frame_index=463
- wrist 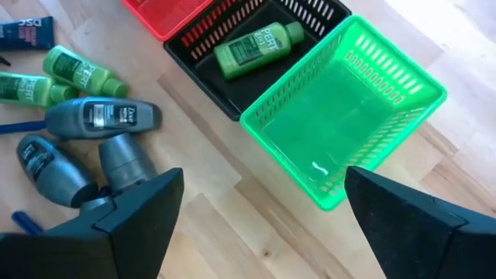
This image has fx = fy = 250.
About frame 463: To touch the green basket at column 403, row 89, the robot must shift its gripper 14 centimetres right, 1 centimetre up and 15 centimetres forward.
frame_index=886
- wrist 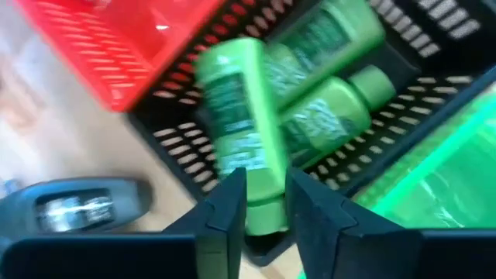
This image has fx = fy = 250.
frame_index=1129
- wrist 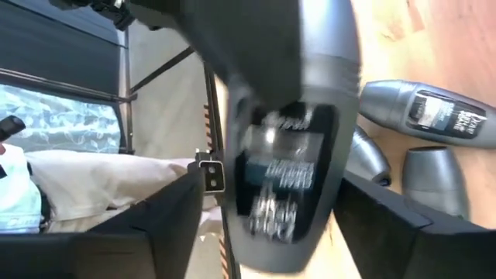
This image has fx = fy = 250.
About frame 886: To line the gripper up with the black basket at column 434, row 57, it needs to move 9 centimetres right.
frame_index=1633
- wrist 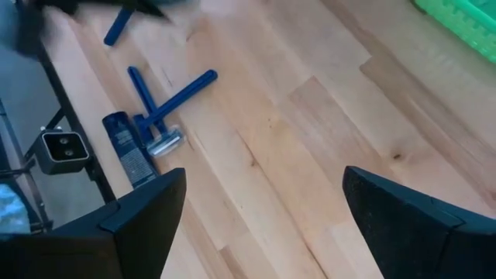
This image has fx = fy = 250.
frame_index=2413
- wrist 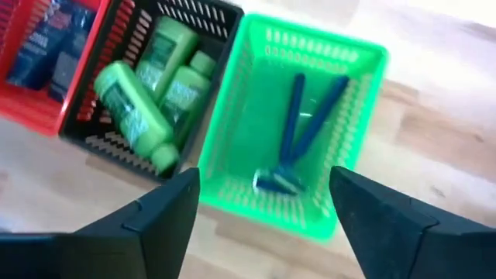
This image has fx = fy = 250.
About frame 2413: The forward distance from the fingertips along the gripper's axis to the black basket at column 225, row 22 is 14 centimetres.
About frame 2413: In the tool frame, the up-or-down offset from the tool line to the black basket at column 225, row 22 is 7 centimetres up.
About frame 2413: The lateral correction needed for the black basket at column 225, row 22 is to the left.
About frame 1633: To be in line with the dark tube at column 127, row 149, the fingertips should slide 14 centimetres left.
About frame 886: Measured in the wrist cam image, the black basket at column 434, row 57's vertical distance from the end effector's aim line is 5 centimetres up.
